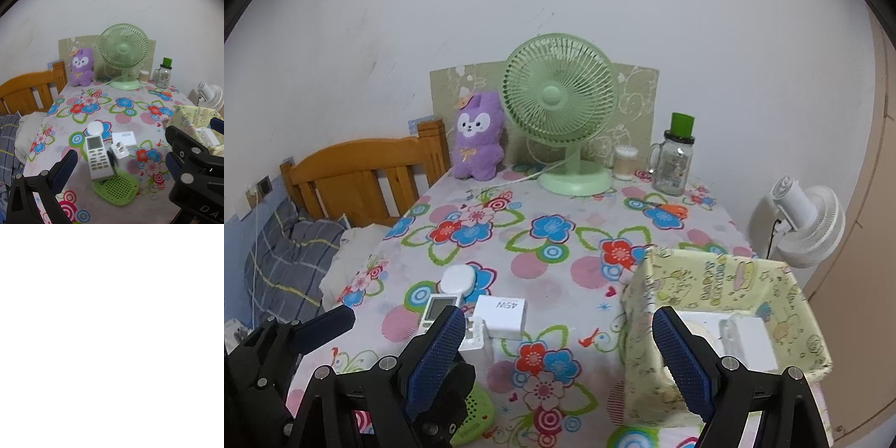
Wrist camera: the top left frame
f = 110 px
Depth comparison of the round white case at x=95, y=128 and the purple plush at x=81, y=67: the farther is the purple plush.
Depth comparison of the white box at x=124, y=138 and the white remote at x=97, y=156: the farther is the white box.
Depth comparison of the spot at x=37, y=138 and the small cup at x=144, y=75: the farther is the small cup at x=144, y=75.
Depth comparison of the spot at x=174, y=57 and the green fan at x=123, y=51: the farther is the spot at x=174, y=57.
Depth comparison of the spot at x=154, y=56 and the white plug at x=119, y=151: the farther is the spot at x=154, y=56.
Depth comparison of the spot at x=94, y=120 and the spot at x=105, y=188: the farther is the spot at x=94, y=120.
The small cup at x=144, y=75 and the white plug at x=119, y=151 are 509 millimetres apart.
